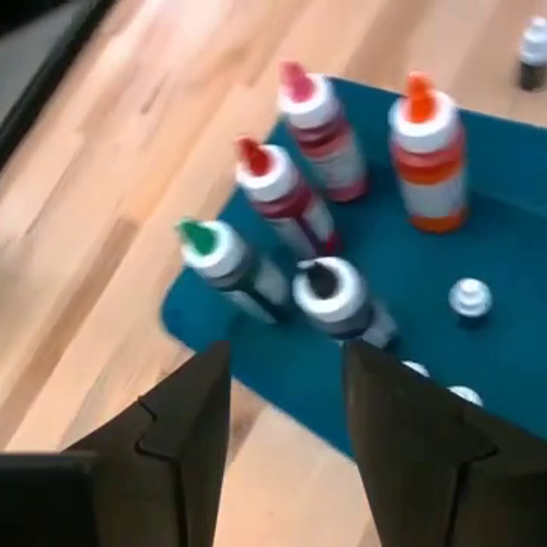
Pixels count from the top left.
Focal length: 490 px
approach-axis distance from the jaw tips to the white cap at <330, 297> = 10.8cm
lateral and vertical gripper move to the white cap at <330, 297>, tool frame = 2.7cm right; 2.8cm down
